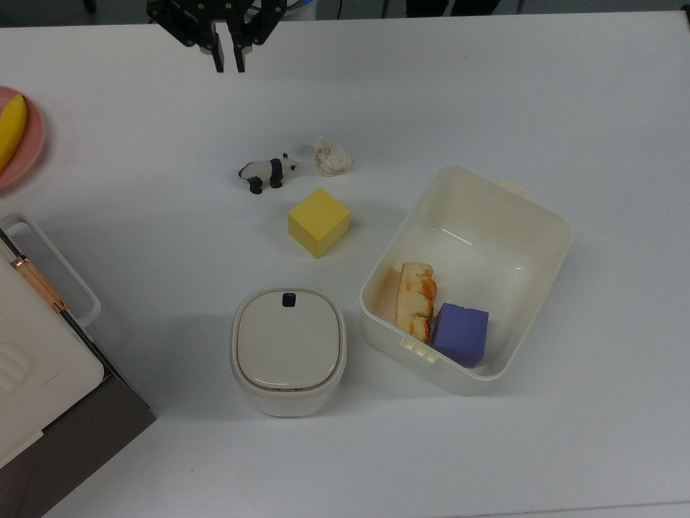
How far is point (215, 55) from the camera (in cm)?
65.7
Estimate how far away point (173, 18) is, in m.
0.613
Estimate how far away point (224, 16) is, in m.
0.607
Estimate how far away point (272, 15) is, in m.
0.605
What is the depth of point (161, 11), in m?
0.600
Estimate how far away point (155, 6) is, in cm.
59.5
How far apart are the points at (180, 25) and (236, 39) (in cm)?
5.6
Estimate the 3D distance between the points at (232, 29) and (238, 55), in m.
0.044
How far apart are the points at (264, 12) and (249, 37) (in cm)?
4.4
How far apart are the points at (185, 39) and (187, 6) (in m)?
0.043
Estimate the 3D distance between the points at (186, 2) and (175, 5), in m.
0.024
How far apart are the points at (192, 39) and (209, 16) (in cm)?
3.7
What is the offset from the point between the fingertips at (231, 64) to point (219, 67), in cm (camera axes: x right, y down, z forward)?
-1.1, 0.7, -1.1
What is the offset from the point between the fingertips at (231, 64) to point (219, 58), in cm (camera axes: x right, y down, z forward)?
-0.9, 0.0, -2.1
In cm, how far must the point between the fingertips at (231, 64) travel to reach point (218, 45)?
2.6
